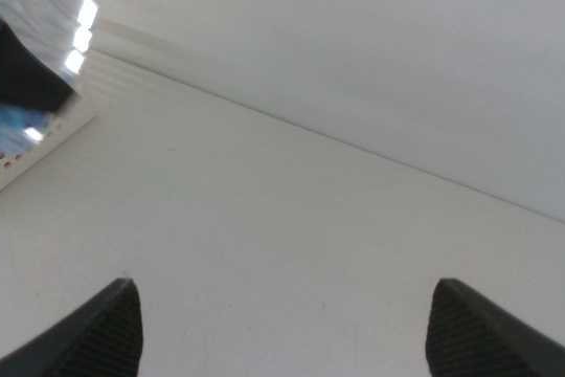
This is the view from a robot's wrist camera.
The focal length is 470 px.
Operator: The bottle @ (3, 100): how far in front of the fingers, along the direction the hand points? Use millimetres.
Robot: The axial distance from the jaws to the bottle @ (3, 100) is 173 millimetres.
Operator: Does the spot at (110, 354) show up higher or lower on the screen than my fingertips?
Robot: The spot at (110, 354) is lower in the photo.
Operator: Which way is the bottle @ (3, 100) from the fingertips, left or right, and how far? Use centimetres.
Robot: The sideways correction needed to align the end effector with the bottle @ (3, 100) is 15.5 centimetres to the left.
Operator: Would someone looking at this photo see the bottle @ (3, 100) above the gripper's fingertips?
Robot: Yes.
